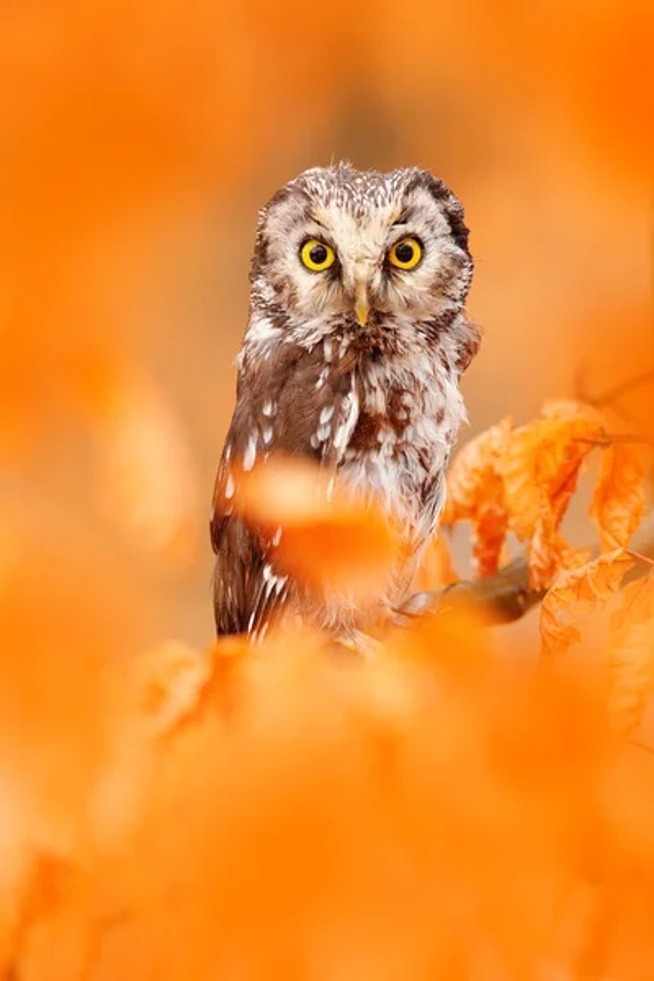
Operator: Compute the depth of the boreal owl at column 349, row 370 in camera coordinates. No need to be exact.
Robot: about 75 cm
Operator: Estimate the boreal owl at column 349, row 370's real width, not how big it looks in the image. No need to be exact.
Robot: about 10 cm
